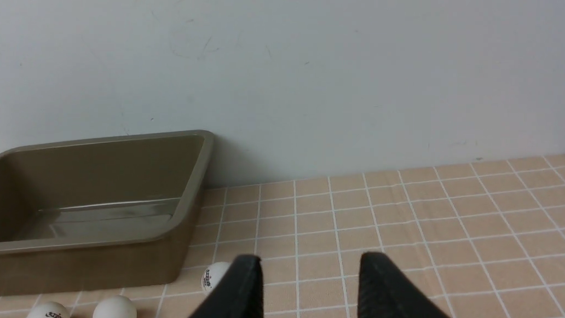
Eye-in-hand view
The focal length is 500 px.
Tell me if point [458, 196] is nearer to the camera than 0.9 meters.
yes
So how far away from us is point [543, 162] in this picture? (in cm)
Its depth is about 65 centimeters.
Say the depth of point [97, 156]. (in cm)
That's 67 centimeters.
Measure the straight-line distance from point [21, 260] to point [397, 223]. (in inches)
Looks like 16 inches.
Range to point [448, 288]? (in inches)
Close to 19 inches.
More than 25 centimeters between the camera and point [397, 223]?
yes
